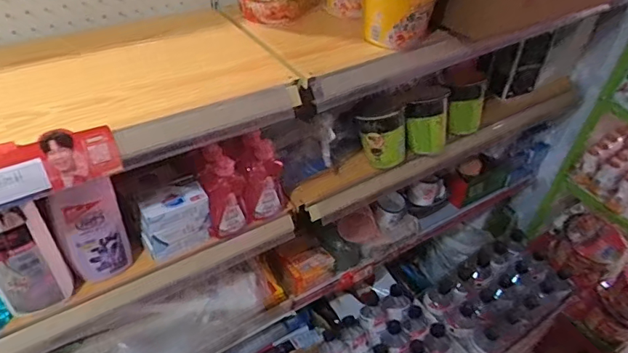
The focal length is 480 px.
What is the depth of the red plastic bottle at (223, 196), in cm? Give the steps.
Endpoints: (211, 144), (233, 234)
True span ≈ 15.2 cm
Apparent span = √((233 - 211)² + (234 - 144)²) = 93 px
Depth = focal length · true span / apparent span = 480 · 15.2 / 93 = 78.5 cm
